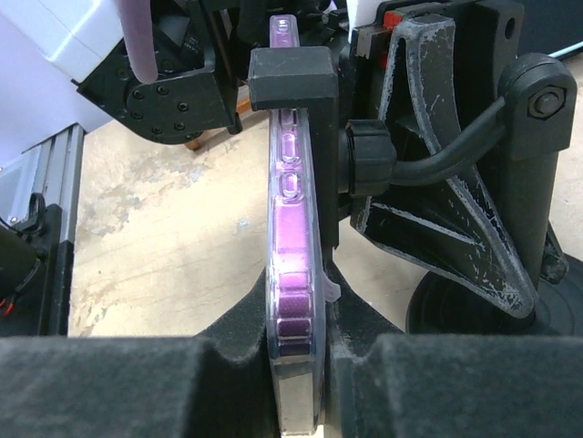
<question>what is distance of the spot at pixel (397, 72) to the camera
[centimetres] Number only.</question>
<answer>14.4</answer>
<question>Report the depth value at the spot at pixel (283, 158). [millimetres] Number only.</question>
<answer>99</answer>
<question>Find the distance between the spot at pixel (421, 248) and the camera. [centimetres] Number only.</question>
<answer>18.5</answer>
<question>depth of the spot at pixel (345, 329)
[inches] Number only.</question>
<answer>3.2</answer>
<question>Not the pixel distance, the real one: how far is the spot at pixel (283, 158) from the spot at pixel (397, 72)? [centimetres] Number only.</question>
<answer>7.2</answer>
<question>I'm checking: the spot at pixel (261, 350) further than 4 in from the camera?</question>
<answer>no</answer>
